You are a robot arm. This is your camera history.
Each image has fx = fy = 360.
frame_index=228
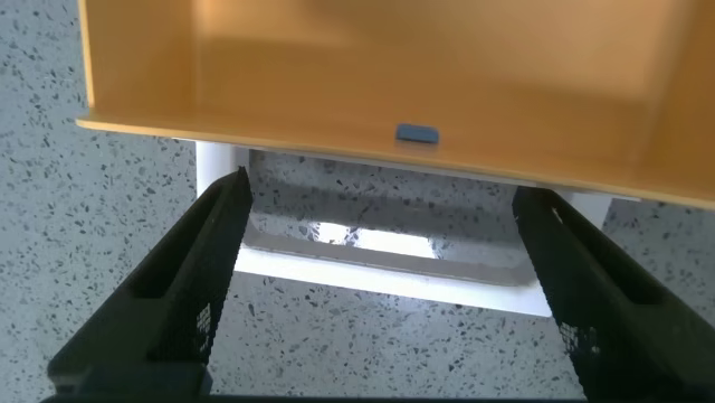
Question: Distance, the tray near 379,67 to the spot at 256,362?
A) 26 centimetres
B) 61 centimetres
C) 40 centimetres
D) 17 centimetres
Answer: D

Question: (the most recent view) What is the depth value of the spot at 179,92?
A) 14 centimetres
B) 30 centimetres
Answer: A

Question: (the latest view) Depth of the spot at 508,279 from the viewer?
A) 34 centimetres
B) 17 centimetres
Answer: B

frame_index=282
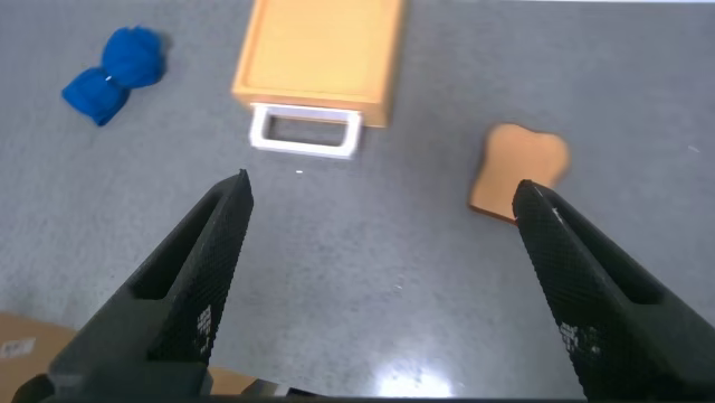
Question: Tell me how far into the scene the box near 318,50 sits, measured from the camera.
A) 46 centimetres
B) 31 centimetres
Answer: A

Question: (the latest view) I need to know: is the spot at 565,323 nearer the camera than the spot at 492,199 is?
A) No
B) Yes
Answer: B

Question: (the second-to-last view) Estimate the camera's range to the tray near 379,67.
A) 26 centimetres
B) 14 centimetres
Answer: B

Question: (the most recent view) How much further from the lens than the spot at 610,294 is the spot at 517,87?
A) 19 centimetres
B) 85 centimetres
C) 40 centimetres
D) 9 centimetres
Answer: C

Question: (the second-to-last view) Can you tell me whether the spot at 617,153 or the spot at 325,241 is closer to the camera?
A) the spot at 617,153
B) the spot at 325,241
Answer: A

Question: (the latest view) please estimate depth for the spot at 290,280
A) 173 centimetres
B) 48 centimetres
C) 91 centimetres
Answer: B

